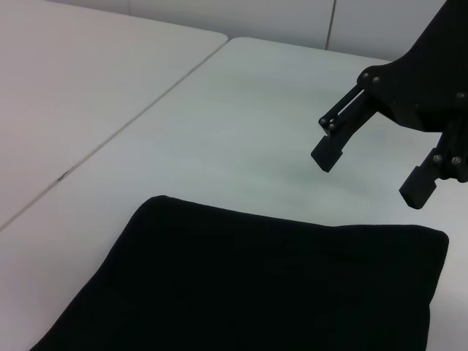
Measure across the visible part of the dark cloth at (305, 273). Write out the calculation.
Real size ≈ 25.5 cm
Opposite edges: (96, 273), (439, 273)
Size in the image = 439 − 96 = 343 px
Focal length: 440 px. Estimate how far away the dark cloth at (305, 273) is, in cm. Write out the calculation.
Distance = focal length × real size ÷ size in the image = 440 × 25.5 ÷ 343 = 32.7 cm
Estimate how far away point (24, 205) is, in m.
0.395
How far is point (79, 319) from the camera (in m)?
0.302
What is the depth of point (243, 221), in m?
0.378
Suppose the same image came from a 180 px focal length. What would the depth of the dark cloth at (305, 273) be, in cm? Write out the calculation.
Distance = focal length × real size ÷ size in the image = 180 × 25.5 ÷ 343 = 13.4 cm
